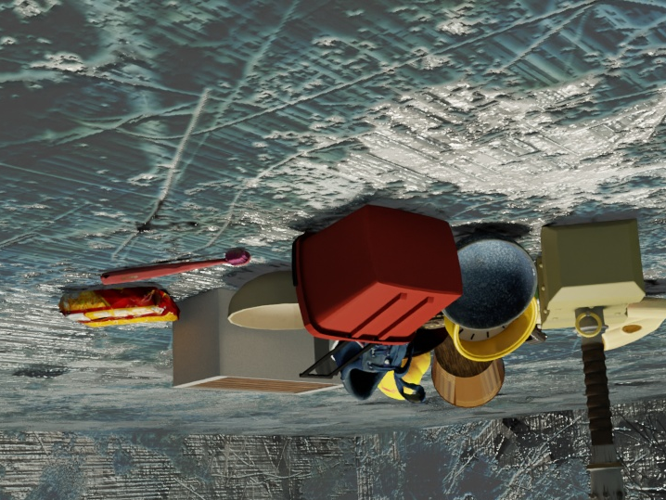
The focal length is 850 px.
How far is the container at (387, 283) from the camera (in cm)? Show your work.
Endpoints: (293, 275), (461, 275)
Physical span ≈ 17.8 cm
Apparent span = 461 - 293 = 168 px
Depth = focal length · physical span / apparent span = 850 · 17.8 / 168 = 90.1 cm
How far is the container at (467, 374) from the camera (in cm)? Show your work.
Endpoints: (431, 373), (504, 373)
Physical span ≈ 12.5 cm
Apparent span = 504 - 431 = 73 px
Depth = focal length · physical span / apparent span = 850 · 12.5 / 73 = 145.5 cm
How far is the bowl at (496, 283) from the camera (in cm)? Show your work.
Endpoints: (446, 317), (528, 253)
Physical span ≈ 11.6 cm
Apparent span = √((528 - 446)² + (317 - 253)²) = 104 px
Depth = focal length · physical span / apparent span = 850 · 11.6 / 104 = 94.8 cm
